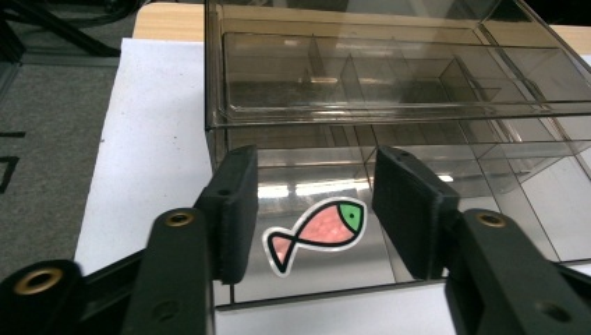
Q1. Tell me how far it is between the fish sticker seen at <317, 232> and the spot at <293, 311>.
A1. 8.0 cm

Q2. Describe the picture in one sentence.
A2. A black two-fingered gripper is held over a transparent smoky plastic organizer with a pink and green fish sticker, on a white surface.

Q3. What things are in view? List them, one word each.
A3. gripper, organizer, sticker, table, floor

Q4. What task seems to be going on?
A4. The gripper seems to be reaching toward a clear, tinted plastic organizer, perhaps to handle it or the fish sticker.

Q5. Checking: how far is the spot at <18, 261> from the spot at <134, 52>?
A5. 78.1 cm

